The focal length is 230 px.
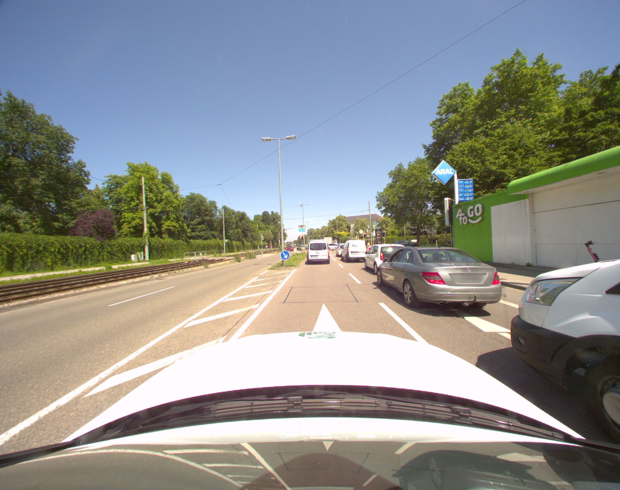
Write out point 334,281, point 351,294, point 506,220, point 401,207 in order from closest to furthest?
point 351,294, point 334,281, point 506,220, point 401,207

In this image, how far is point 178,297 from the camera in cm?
730

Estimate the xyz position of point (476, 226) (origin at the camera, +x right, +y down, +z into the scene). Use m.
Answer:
(9.89, -1.04, 14.17)

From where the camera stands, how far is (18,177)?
830 inches

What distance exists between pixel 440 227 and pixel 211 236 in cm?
4704

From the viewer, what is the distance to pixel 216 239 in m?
54.5

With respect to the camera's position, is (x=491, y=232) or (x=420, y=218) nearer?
(x=491, y=232)

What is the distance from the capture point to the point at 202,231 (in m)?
55.1

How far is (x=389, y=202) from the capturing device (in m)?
49.7

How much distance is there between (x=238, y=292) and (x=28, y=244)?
20789 mm

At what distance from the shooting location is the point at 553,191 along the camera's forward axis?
31.7 feet

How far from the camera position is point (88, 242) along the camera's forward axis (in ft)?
71.6

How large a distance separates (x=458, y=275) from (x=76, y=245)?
28.9 meters

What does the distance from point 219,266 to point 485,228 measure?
749 inches

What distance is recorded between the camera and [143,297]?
7.59 m

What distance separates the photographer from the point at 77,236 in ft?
71.7

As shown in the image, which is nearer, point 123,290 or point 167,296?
point 167,296

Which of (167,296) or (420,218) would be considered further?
(420,218)

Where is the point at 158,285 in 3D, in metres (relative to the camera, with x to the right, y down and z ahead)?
(-6.93, 1.84, 10.34)

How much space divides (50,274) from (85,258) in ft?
16.3

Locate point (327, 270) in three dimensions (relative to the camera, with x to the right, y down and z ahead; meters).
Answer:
(0.77, 1.52, 13.54)

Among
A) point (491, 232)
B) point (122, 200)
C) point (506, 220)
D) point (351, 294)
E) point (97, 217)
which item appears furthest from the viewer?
point (122, 200)

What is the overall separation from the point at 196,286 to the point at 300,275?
4539 millimetres
